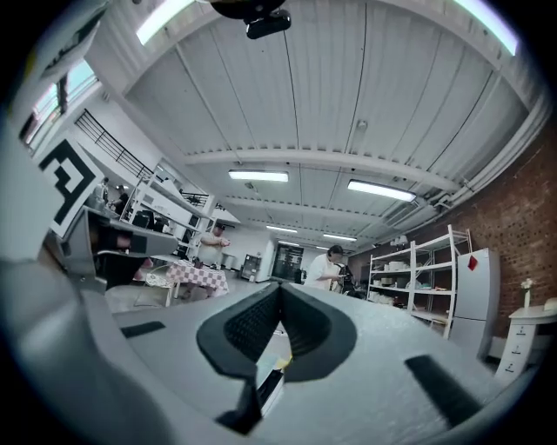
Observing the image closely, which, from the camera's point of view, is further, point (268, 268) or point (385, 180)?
point (268, 268)

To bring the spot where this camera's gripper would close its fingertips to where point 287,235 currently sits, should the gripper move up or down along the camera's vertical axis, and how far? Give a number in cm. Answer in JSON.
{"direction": "down", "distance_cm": 63.6}

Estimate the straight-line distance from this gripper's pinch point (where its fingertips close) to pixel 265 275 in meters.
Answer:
5.876

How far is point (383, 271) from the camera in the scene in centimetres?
287.4

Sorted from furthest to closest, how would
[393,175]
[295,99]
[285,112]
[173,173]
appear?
[173,173] > [393,175] > [285,112] > [295,99]

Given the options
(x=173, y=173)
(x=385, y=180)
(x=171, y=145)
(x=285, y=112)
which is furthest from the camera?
(x=173, y=173)

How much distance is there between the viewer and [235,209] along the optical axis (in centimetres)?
498.9

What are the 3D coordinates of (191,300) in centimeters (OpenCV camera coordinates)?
(-170.0, 157.1, 199.4)

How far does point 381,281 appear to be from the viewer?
280.9 centimetres

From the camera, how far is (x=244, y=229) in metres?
5.821

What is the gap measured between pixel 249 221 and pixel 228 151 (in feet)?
11.532

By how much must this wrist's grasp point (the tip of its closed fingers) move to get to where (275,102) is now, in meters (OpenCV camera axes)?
(-0.052, -1.506, 1.195)

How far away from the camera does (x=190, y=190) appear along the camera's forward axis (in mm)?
5450

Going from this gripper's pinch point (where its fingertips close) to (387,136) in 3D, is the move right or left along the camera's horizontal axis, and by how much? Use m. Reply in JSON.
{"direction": "right", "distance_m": 1.440}

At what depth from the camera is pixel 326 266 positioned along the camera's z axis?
1.797 metres

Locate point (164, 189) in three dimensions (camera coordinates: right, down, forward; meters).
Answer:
(-2.295, -0.593, 2.049)

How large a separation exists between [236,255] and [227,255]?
432 millimetres

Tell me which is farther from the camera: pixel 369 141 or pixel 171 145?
pixel 171 145

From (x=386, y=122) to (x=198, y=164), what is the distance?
3753 mm

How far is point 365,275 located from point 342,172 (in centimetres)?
419.1

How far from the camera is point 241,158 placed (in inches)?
86.32

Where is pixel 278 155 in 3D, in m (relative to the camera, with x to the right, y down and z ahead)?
(-0.035, -1.042, 2.005)

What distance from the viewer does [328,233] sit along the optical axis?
492.8 centimetres

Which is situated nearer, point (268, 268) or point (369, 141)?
point (369, 141)

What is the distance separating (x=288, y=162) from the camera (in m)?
2.299

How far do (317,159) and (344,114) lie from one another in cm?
74.1

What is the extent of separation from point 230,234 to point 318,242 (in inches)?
155.12
